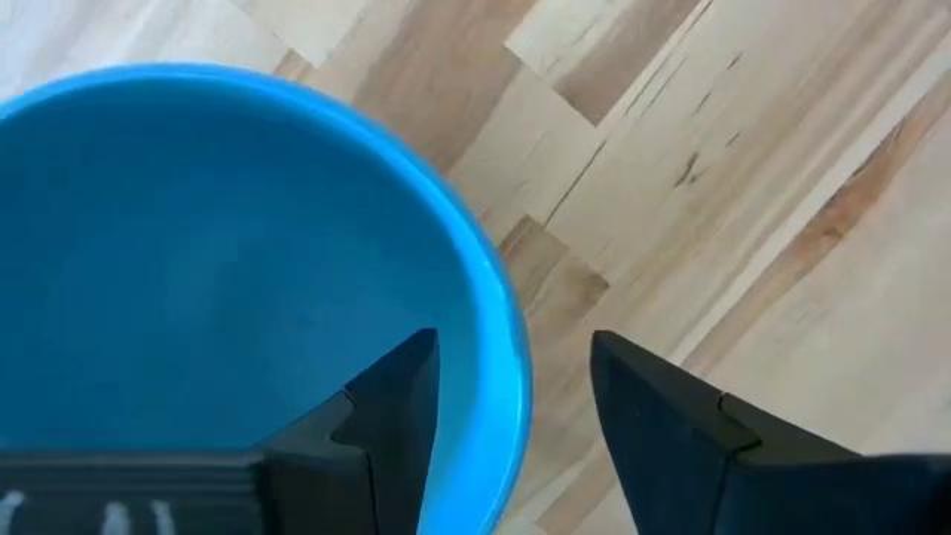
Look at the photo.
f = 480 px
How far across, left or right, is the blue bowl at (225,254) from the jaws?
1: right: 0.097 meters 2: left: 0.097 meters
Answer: 2
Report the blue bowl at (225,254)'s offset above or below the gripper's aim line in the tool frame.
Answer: up: 0.005 meters
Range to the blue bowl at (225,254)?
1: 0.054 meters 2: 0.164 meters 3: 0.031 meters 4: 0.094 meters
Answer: 2
